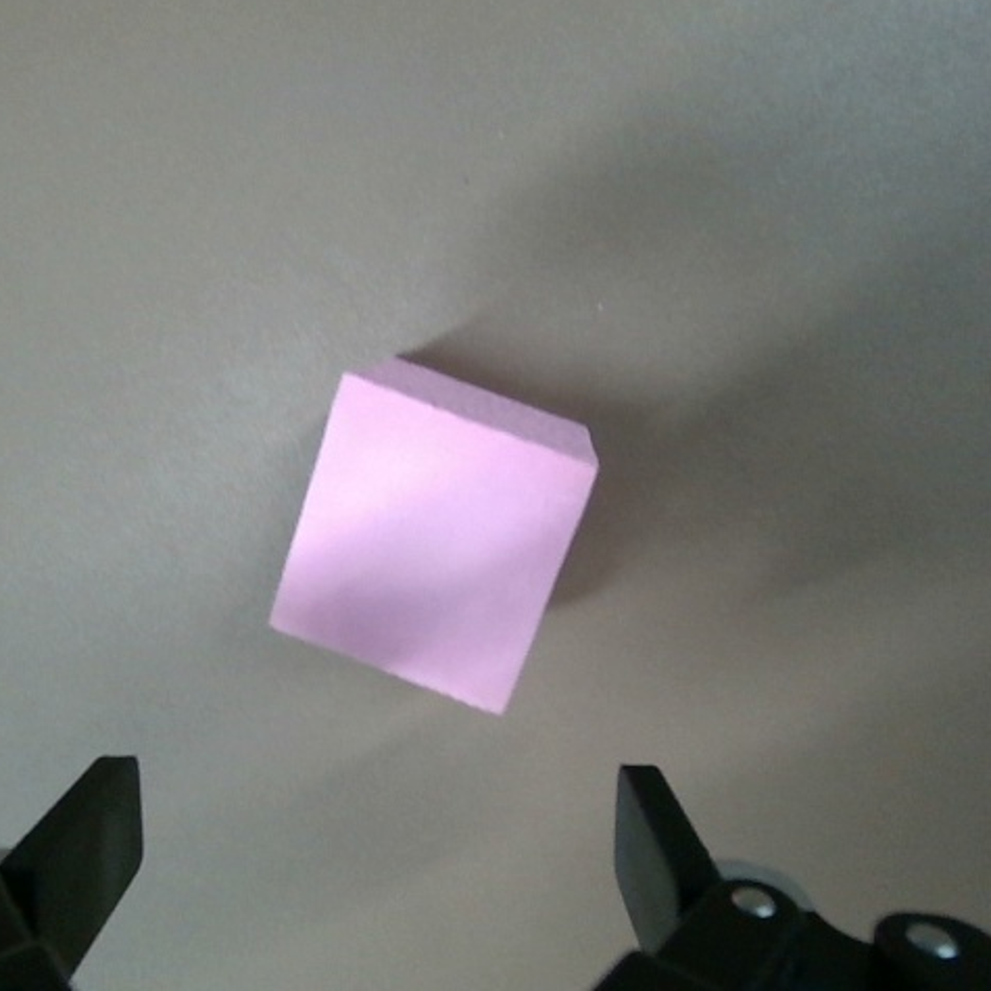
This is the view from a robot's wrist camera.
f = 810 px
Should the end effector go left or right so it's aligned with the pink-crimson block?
Right.
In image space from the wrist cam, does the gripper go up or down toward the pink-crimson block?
Up.
